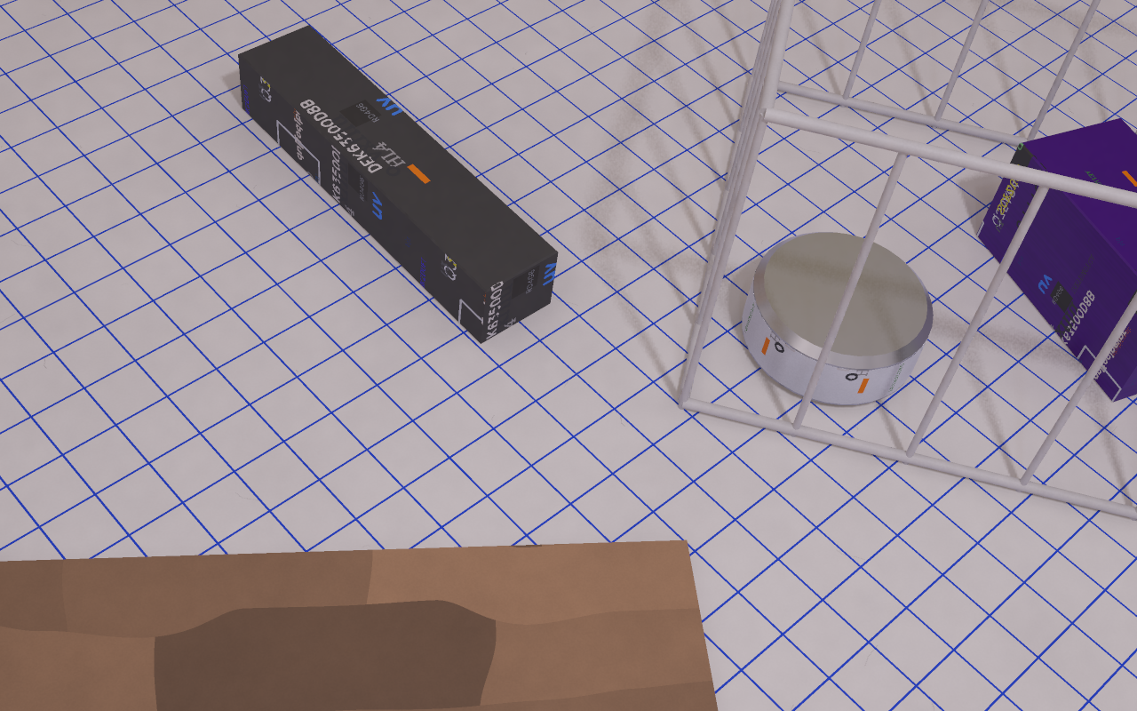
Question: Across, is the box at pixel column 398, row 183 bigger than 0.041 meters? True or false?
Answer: True

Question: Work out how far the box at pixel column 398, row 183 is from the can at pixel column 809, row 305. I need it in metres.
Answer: About 0.200 meters

